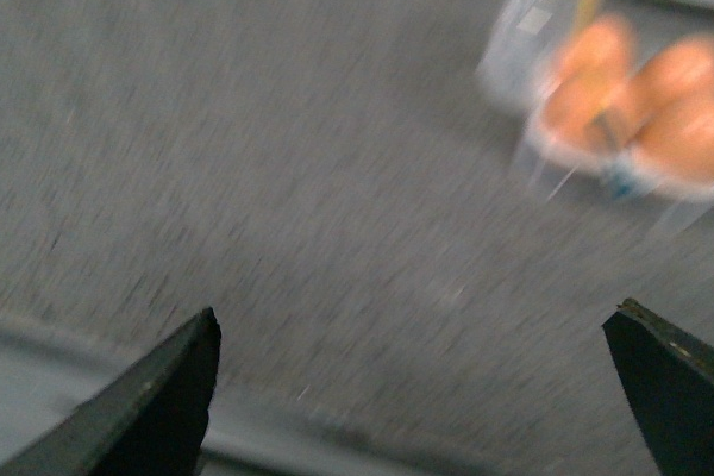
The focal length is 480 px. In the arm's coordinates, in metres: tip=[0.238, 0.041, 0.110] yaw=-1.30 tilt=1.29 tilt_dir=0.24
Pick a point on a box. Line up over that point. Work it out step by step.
Box: pixel (620, 106)
Spot straight below the gripper: (362, 455)
Offset right in the image ≈ 0.103 m
Offset up in the image ≈ 0.125 m
Image right, in the arm's axes = (cos(yaw), sin(yaw)) = (cos(-1.30), sin(-1.30)) = (0.267, -0.964)
Image up, in the arm's axes = (-sin(yaw), cos(yaw)) = (0.964, 0.267)
Move = offset right × image right + offset up × image up = 0.103 × (0.267, -0.964) + 0.125 × (0.964, 0.267) = (0.148, -0.066) m
New position = tip + move = (0.238, 0.041) + (0.148, -0.066) = (0.386, -0.025) m
Length of the move = √(0.148² + (-0.066)²) = 0.162 m
Lined up before moving (within 0.02 m)? 0.162 ≥ 0.02, so no
